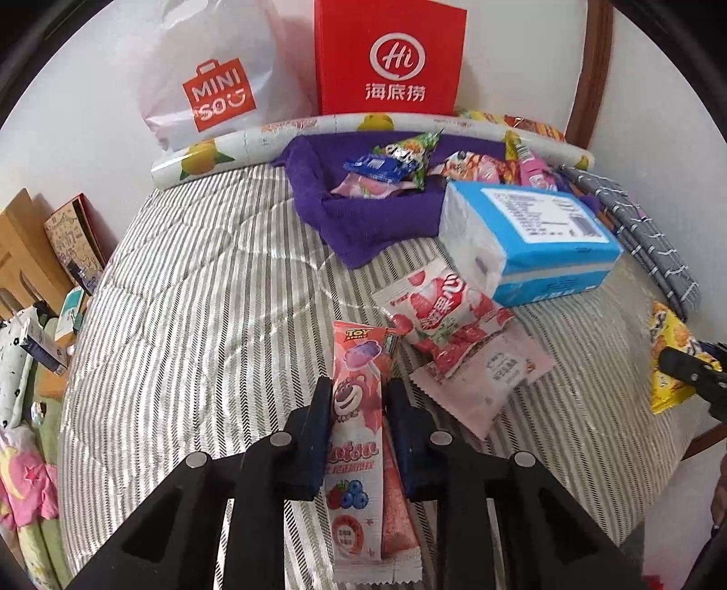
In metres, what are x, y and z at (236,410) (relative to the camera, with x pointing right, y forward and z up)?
(-0.069, 0.141, -0.054)

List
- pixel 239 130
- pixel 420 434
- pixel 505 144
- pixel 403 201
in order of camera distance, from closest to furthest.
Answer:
pixel 420 434 → pixel 403 201 → pixel 239 130 → pixel 505 144

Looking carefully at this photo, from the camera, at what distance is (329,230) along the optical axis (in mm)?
194

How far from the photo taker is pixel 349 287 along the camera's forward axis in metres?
0.197

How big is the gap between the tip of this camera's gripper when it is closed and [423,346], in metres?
0.047

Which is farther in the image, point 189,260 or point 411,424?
point 189,260

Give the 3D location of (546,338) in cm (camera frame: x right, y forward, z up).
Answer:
(13.7, 17.0, -1.7)

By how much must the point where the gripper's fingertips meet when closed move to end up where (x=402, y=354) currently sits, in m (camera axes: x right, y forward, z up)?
(0.026, 0.032, 0.012)

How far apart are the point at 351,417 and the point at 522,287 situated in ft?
0.478

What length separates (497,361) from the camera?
0.139m

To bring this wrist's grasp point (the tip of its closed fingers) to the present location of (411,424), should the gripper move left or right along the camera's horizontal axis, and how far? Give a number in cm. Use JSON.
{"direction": "right", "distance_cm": 1.7}

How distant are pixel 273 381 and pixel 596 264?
0.852ft

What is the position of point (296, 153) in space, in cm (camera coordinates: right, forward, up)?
(-6.8, 26.1, 17.5)

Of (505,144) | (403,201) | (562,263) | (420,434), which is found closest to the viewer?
(420,434)

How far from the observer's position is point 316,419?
0.086 m

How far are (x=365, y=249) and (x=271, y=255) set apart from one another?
0.256 ft

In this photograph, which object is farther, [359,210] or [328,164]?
[328,164]

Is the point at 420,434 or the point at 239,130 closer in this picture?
the point at 420,434

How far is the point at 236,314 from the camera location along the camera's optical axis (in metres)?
0.182

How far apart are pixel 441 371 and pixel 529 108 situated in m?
0.723

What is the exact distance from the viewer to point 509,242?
0.146 m

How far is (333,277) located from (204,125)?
31.4 cm

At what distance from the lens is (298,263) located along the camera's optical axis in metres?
0.213

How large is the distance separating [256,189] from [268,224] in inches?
3.39

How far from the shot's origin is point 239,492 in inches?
2.04

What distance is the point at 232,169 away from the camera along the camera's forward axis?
0.329 metres

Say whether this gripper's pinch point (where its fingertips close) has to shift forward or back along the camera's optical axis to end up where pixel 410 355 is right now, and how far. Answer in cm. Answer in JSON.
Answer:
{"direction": "forward", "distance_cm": 3.1}
